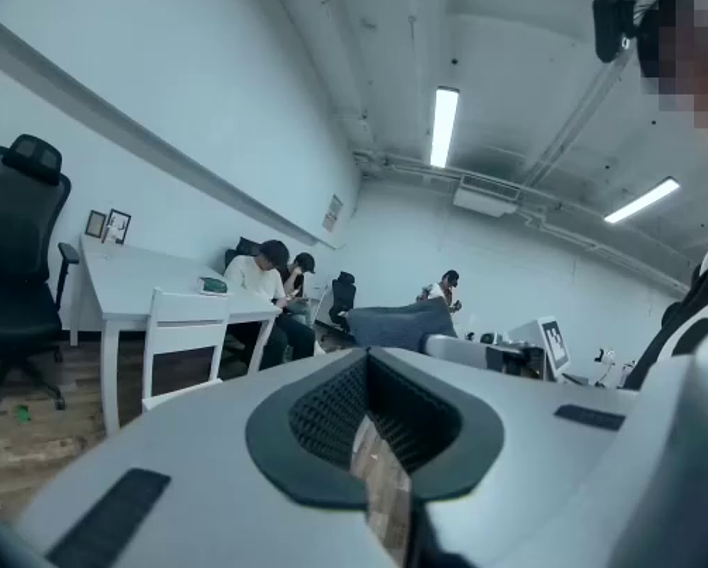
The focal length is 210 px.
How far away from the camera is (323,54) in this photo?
1435mm

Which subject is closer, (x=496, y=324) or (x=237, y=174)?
(x=237, y=174)

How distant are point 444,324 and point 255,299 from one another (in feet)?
4.644

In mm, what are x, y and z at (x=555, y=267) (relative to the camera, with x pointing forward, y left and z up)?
(2917, -3604, 174)

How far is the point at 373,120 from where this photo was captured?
2380 millimetres

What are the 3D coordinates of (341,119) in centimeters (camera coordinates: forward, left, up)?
(226.5, 19.2, 212.8)

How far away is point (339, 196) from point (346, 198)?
0.286 metres

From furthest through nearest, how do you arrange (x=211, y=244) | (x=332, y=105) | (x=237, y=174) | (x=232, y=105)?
1. (x=332, y=105)
2. (x=211, y=244)
3. (x=237, y=174)
4. (x=232, y=105)

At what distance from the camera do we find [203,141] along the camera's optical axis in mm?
1137

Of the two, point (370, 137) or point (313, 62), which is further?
point (370, 137)

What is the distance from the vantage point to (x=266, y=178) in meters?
1.841

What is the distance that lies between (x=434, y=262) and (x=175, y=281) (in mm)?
3500

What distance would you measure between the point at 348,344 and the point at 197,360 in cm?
223.4

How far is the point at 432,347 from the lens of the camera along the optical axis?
0.575 feet

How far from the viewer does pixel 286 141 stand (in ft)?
6.071

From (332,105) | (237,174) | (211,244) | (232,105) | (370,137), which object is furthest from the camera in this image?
(370,137)

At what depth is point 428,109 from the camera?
199.0 centimetres

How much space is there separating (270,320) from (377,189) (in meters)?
3.429

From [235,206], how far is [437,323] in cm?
216.6

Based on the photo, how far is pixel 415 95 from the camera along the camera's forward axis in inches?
72.35

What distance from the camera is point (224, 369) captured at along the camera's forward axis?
5.317 ft

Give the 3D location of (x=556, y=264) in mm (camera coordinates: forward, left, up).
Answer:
(2911, -3645, 224)

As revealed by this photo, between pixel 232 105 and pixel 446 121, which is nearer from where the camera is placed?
pixel 232 105
